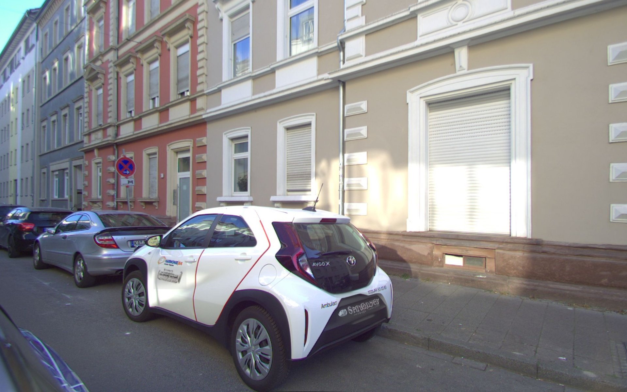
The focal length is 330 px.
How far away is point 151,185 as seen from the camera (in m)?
13.6

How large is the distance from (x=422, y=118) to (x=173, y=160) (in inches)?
379

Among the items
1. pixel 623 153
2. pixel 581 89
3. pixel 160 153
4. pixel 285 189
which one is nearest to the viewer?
pixel 623 153

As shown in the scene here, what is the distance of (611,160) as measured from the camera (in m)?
4.47

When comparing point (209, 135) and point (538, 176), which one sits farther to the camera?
point (209, 135)

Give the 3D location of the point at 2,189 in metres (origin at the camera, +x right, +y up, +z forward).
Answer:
(-31.16, 0.55, 33.17)

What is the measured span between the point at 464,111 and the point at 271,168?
4944mm

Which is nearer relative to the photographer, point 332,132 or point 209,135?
point 332,132

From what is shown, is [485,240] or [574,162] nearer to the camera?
[574,162]

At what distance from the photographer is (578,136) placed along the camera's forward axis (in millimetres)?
4686

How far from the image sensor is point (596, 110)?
4.58m

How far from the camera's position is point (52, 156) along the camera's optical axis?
22.4 meters

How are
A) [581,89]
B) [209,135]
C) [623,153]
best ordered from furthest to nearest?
[209,135]
[581,89]
[623,153]

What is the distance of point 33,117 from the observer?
1013 inches

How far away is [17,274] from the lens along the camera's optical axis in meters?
6.91

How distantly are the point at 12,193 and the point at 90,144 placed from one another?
2048 cm

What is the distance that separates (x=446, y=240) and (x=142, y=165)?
12521 mm

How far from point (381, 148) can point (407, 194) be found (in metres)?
1.08

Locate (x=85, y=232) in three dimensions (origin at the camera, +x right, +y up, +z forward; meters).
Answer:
(-4.12, -0.67, 6.02)

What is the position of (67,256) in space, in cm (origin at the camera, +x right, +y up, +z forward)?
(-461, -114, 623)

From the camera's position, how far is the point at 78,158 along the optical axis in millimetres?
18568

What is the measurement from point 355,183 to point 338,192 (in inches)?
28.0

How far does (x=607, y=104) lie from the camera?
4488 mm
